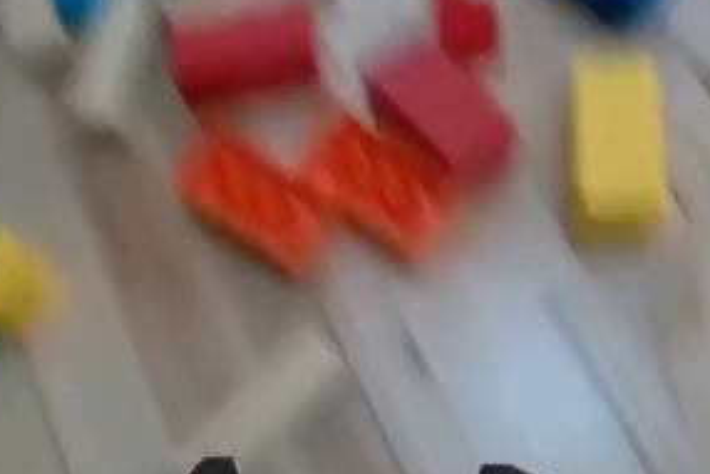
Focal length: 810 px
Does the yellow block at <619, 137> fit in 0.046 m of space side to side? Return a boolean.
true
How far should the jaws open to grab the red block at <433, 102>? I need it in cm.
roughly 3.3 cm
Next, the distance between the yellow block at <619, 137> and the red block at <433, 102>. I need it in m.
roughly 0.069 m
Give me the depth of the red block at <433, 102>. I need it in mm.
roughly 310 mm
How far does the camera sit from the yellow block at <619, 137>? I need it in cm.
roughly 29.2 cm
